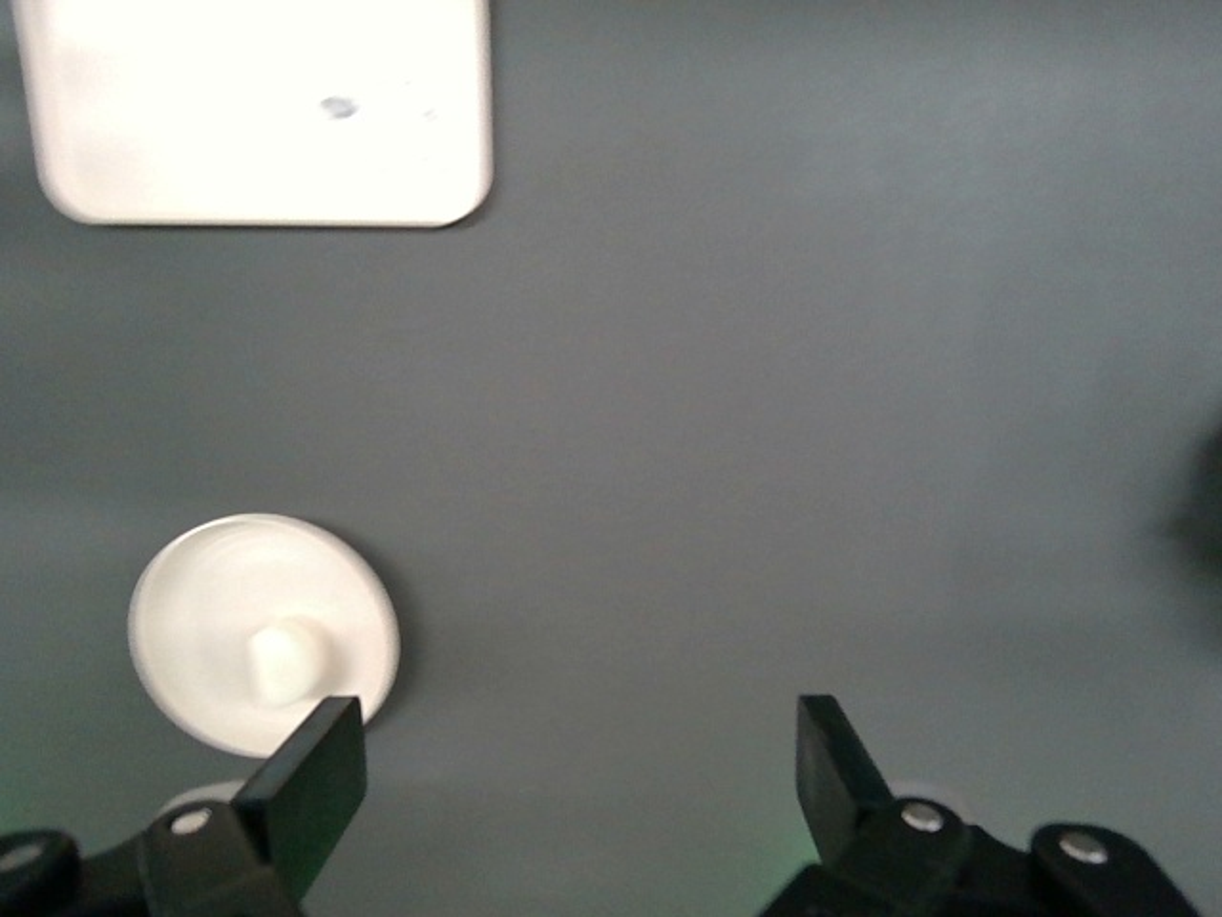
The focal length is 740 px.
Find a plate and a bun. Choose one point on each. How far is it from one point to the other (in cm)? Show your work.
Plate: at (189, 591), depth ~ 57.4 cm
Bun: at (285, 660), depth ~ 54.7 cm
Gap across the image ~ 9.9 cm
Depth gap = 57.4 - 54.7 = 2.7 cm
Total distance = sqrt(gap across the image**2 + depth gap**2) = sqrt(9.9**2 + 2.7**2) = 10.3 cm
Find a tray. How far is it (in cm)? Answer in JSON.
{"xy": [258, 113], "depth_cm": 50.9}
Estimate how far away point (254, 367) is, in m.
0.55
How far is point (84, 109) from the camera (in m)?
0.51
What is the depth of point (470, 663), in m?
0.60
